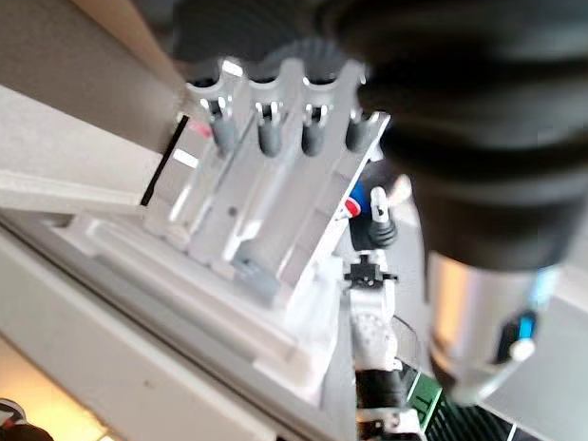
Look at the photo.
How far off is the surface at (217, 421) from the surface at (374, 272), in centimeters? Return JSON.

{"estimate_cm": 27.1}

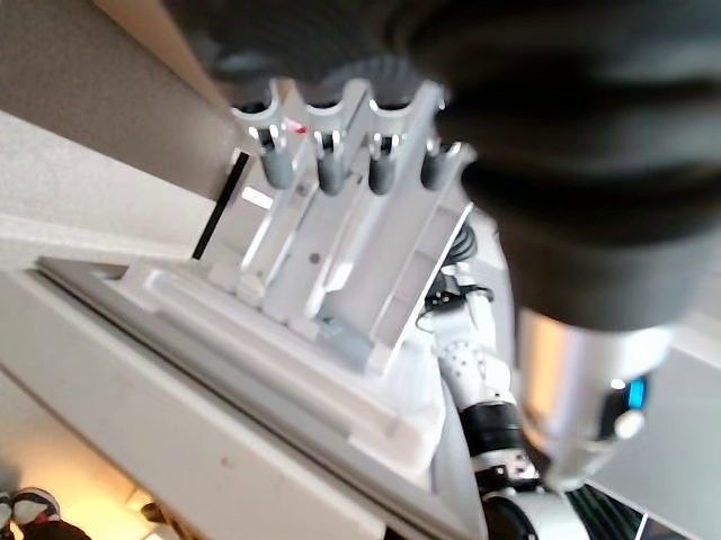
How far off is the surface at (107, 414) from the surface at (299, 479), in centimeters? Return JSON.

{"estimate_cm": 11.0}

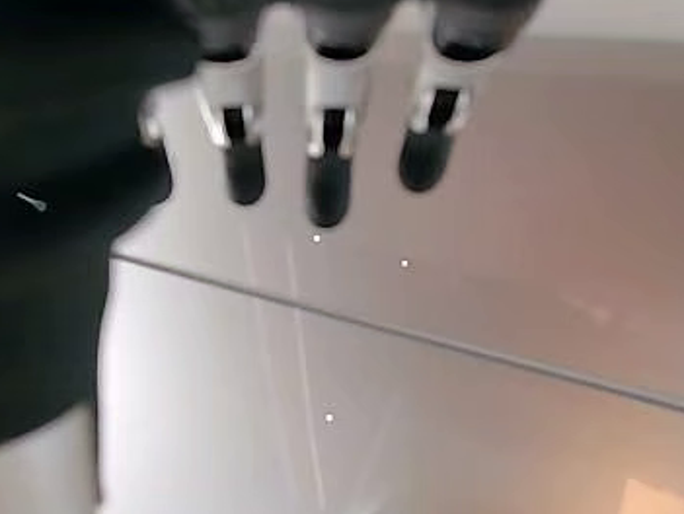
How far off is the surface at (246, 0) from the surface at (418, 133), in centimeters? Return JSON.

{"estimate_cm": 11.5}

